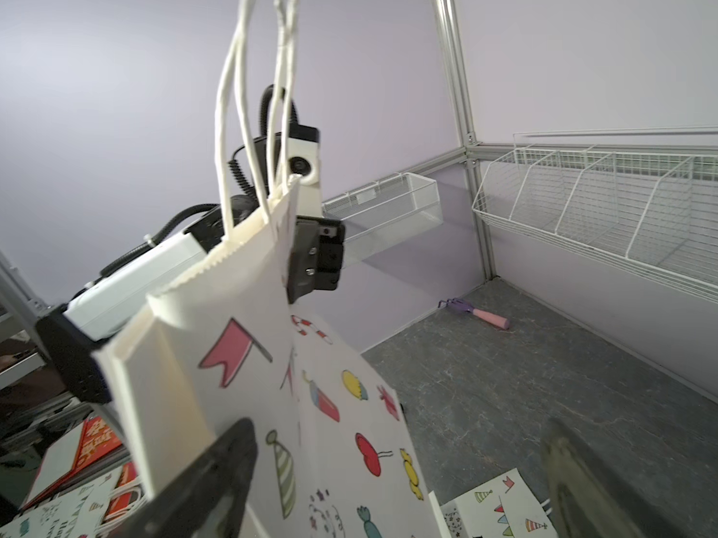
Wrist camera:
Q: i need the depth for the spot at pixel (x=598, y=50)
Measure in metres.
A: The depth is 0.466 metres.
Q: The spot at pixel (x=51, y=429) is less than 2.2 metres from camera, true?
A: Yes
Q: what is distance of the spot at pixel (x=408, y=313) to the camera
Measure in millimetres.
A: Approximately 965 millimetres.
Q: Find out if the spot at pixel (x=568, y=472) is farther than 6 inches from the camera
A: No
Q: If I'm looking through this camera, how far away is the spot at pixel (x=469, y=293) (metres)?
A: The depth is 0.965 metres.
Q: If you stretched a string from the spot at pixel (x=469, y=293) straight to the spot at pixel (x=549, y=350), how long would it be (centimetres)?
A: ~30.4 centimetres
